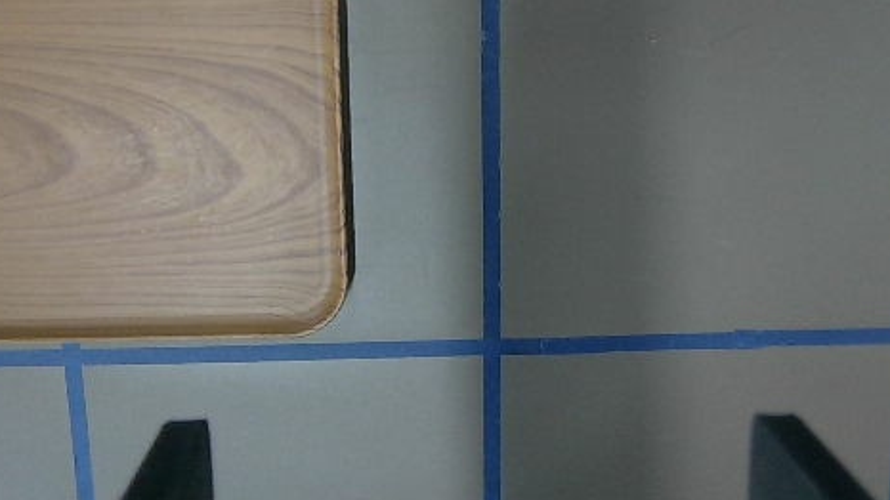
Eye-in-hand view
- Compute the distance along the gripper's forward axis from the finger tips to the tray at (63, 138).
- approximately 0.328 m
- how to center the jaws on the tray at (63, 138)? left or right, up or down, how much
- 0.203 m to the left, 0.011 m up
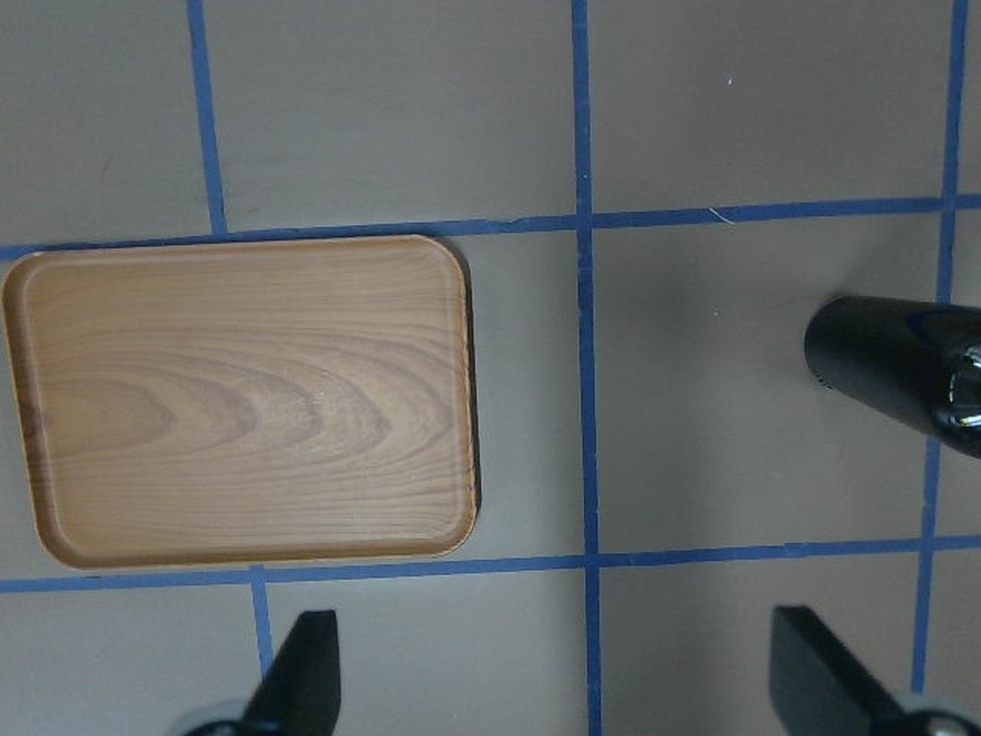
- Compute the distance along the gripper's forward axis from the finger tips to the tray at (253, 402).
- approximately 0.333 m
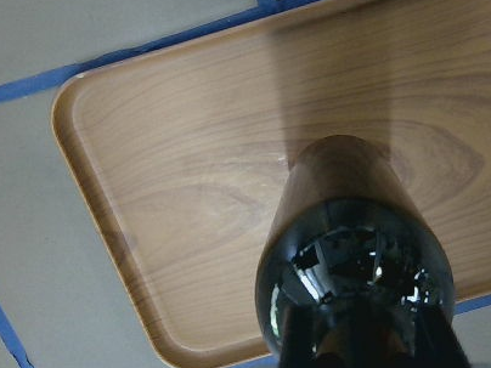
- Compute the distance along the gripper's forward axis from the finger tips to the tray at (434, 63).
- approximately 0.201 m
